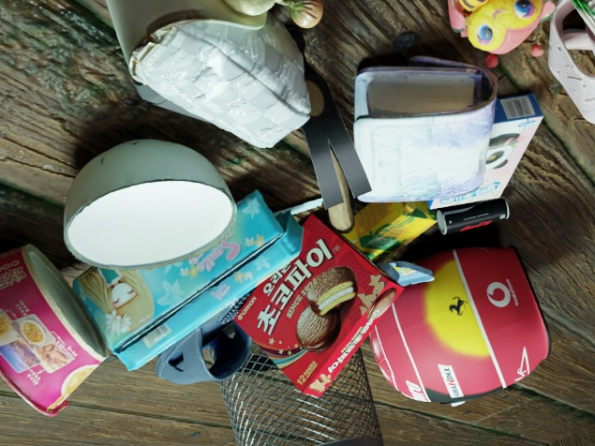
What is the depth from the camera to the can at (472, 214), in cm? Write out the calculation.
Edges: (437, 222), (509, 208)
True size across the view ≈ 8.8 cm
Size in the image = √((509 − 437)² + (222 − 208)²) = 73 px
Focal length ≈ 860 px
Distance = focal length × true size / size in the image = 860 × 8.8 / 73 = 103.7 cm
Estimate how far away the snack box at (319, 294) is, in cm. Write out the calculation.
Edges: (360, 251), (275, 366)
True size across the view ≈ 15.8 cm
Size in the image = √((360 − 275)² + (366 − 251)²) = 143 px
Distance = focal length × true size / size in the image = 860 × 15.8 / 143 = 95.0 cm
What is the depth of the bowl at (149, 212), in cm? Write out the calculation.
Edges: (64, 207), (235, 209)
True size across the view ≈ 15.5 cm
Size in the image = √((235 − 64)² + (209 − 207)²) = 171 px
Distance = focal length × true size / size in the image = 860 × 15.5 / 171 = 78.0 cm
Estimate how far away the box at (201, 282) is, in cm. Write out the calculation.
Edges: (96, 327), (293, 212)
True size across the view ≈ 23.7 cm
Size in the image = √((293 − 96)² + (327 − 212)²) = 228 px
Distance = focal length × true size / size in the image = 860 × 23.7 / 228 = 89.4 cm
